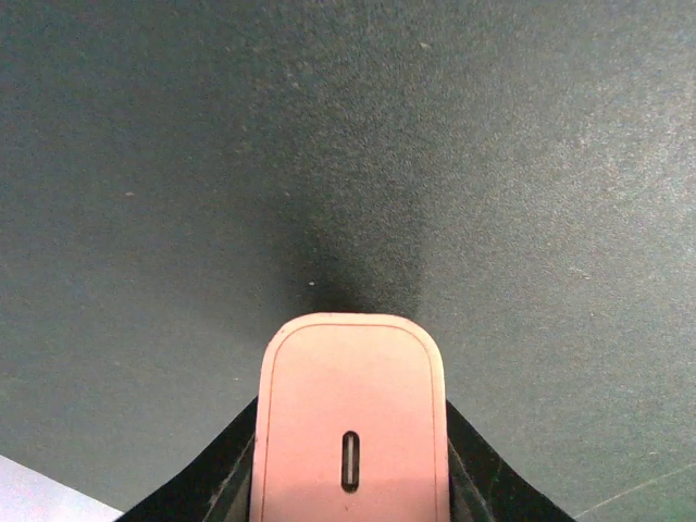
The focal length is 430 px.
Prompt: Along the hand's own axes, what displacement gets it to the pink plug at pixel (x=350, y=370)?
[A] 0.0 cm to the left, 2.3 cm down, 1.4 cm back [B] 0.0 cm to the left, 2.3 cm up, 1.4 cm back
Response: [B] 0.0 cm to the left, 2.3 cm up, 1.4 cm back

